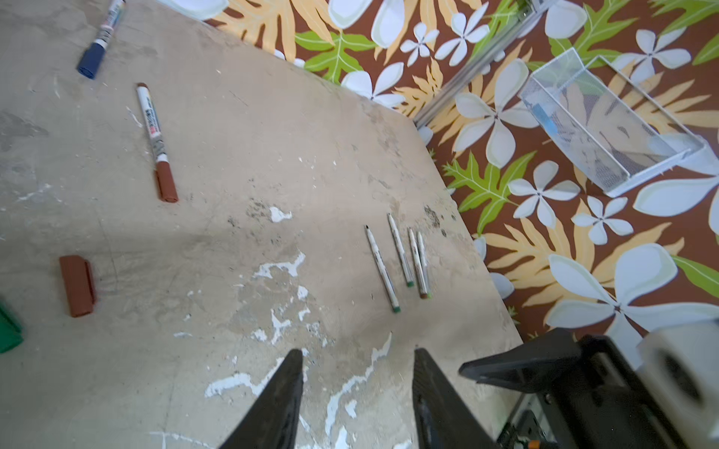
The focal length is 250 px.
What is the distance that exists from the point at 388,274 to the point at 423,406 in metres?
0.328

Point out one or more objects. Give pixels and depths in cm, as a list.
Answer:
- brown pen [152,124]: 26.3 cm
- blue pen [107,27]: 28.1 cm

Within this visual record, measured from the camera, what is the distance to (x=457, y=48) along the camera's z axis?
2.193 ft

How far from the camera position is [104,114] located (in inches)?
9.77

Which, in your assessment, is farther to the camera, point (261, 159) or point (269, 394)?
point (261, 159)

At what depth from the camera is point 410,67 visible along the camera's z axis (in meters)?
0.667

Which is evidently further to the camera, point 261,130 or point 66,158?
point 261,130

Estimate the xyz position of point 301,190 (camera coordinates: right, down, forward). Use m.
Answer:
(-0.082, -0.043, 0.368)

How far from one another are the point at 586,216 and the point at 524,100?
282 millimetres

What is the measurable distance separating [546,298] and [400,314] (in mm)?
468

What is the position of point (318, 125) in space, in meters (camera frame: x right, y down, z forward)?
(-0.074, -0.167, 0.467)

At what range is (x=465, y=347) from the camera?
0.447 metres

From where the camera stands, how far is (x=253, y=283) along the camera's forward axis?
0.873 ft

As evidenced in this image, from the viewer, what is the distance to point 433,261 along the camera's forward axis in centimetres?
50.6

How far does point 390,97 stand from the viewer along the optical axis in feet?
2.420

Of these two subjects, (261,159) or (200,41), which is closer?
(261,159)

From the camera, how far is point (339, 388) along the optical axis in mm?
274

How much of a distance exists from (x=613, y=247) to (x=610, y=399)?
0.541 meters
